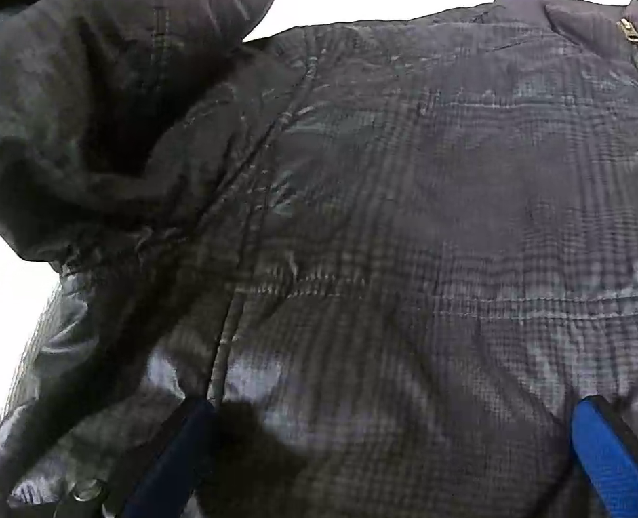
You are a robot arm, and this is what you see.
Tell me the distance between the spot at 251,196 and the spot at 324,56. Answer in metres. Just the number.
0.104
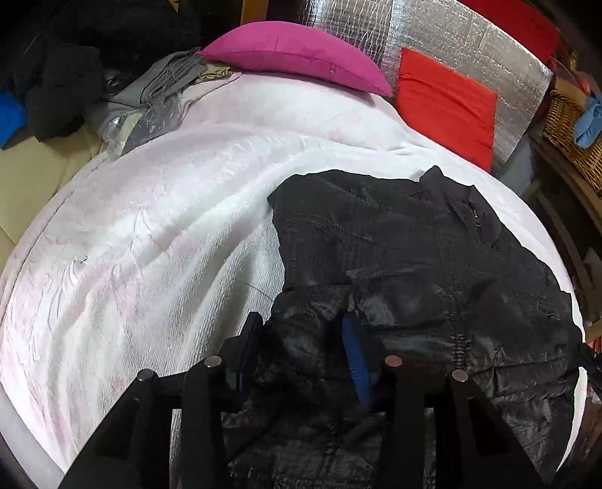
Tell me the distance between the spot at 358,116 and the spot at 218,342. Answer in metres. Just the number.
0.442
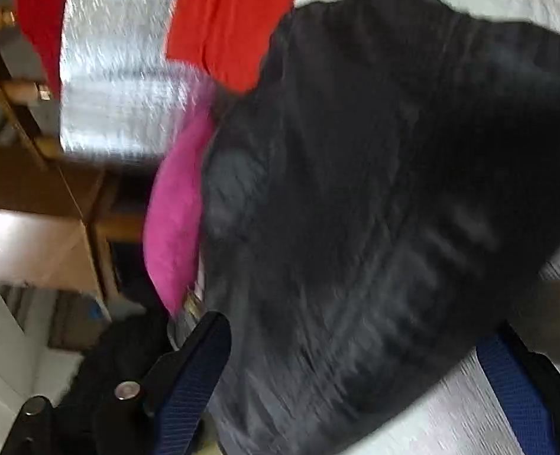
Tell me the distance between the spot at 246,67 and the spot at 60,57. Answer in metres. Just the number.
0.577
